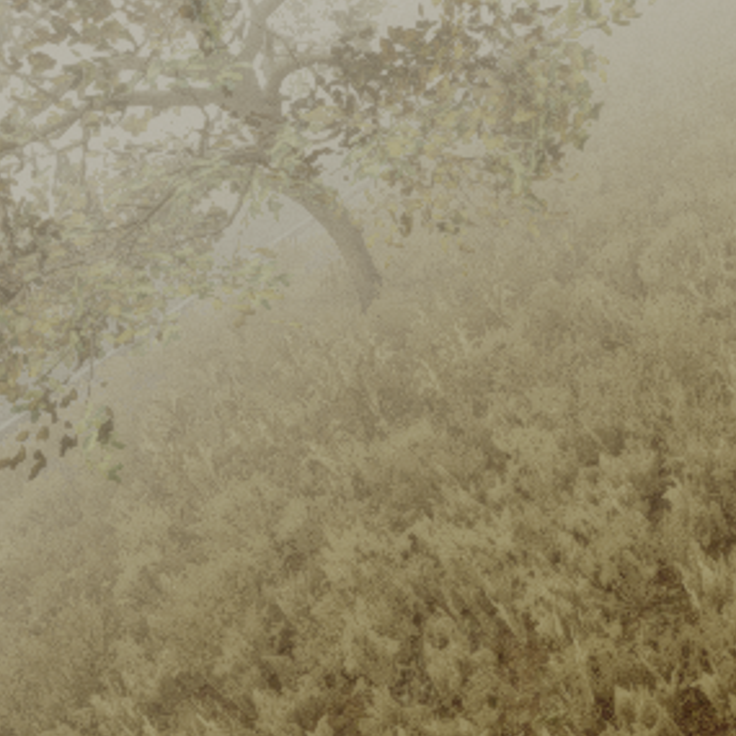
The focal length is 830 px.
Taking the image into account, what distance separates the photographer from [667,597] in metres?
4.50

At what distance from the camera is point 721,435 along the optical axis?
494cm

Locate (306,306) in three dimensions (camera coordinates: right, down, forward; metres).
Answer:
(-0.82, -0.94, 12.25)

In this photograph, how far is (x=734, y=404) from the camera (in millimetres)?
4870

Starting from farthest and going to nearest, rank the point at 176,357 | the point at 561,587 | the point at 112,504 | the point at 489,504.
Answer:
the point at 176,357
the point at 112,504
the point at 489,504
the point at 561,587

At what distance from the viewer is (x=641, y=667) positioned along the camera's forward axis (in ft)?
13.3

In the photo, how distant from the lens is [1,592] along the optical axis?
829 cm

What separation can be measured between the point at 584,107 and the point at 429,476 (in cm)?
346

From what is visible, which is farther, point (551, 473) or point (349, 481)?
point (349, 481)

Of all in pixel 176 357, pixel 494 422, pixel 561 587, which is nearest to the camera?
pixel 561 587

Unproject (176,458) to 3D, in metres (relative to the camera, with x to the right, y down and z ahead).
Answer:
(-1.68, 0.80, 7.93)

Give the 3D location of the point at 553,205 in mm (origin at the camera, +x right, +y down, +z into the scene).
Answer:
(2351, -2042, 9969)

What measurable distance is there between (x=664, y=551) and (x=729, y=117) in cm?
750

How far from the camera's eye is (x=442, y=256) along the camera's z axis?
10099 mm

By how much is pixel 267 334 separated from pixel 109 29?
4371 mm

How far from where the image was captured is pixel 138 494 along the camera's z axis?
899 centimetres

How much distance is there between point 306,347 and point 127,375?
416cm

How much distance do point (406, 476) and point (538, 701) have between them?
2.67 metres

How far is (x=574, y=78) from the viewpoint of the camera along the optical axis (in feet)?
21.3

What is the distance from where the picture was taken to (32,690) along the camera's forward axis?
20.3ft

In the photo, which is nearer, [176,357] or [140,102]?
[140,102]

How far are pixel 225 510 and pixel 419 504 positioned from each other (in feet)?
5.26

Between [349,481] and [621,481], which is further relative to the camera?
[349,481]
